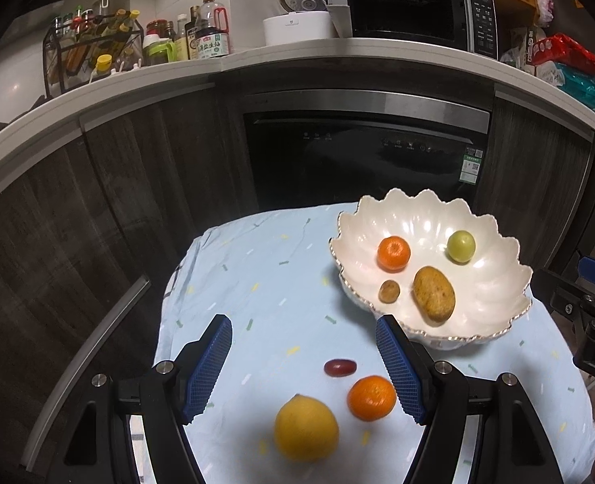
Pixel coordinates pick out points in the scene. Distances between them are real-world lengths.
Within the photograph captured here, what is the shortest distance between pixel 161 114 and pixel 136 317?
0.424 metres

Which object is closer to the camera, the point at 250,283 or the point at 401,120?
the point at 250,283

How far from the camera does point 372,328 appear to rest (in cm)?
27.0

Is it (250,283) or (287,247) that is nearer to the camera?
(250,283)

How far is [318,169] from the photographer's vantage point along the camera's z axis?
1.981 feet

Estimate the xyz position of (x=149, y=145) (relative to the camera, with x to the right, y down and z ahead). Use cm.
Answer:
(-29.0, -19.3, 39.6)

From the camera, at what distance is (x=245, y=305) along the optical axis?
1.014ft

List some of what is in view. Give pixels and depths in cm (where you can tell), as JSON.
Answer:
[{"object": "microwave", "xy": [419, 16]}, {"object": "black dishwasher", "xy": [367, 161], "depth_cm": 53.9}, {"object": "tangerine", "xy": [393, 253], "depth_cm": 31.3}, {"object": "small brown fruit", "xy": [389, 290], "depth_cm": 27.9}, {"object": "small table", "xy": [242, 286], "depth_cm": 33.4}, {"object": "brown oblong fruit", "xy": [433, 294], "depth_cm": 25.2}]

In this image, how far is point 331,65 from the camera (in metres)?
0.426

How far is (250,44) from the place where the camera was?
61.9 cm

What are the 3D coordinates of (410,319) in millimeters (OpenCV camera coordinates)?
(135, 91, 263)

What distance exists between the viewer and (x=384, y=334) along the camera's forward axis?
0.332ft

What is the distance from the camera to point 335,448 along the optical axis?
165mm

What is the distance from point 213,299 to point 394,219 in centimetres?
30.1

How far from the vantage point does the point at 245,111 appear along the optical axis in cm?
56.9

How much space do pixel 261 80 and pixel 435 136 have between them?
1.371 feet

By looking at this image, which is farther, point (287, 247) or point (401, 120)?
point (401, 120)

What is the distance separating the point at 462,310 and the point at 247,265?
313 millimetres
